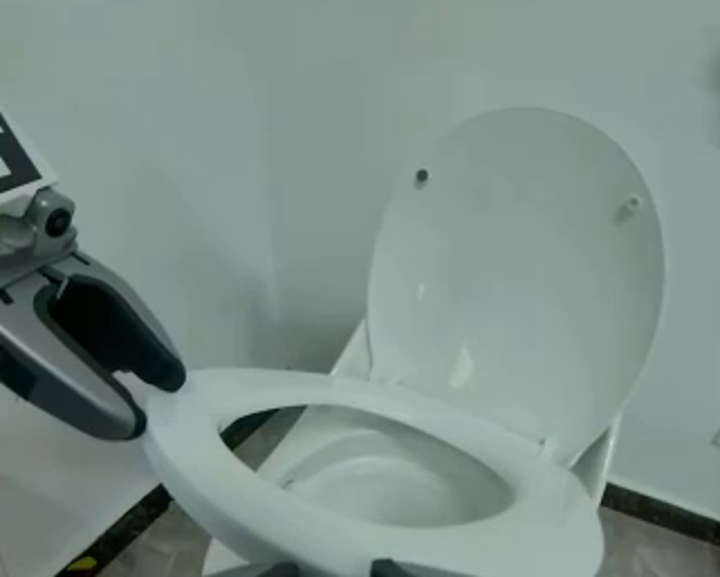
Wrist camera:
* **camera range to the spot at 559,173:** 14.8 in
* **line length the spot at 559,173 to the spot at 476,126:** 4.5 in
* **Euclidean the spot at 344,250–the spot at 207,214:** 14.1 in
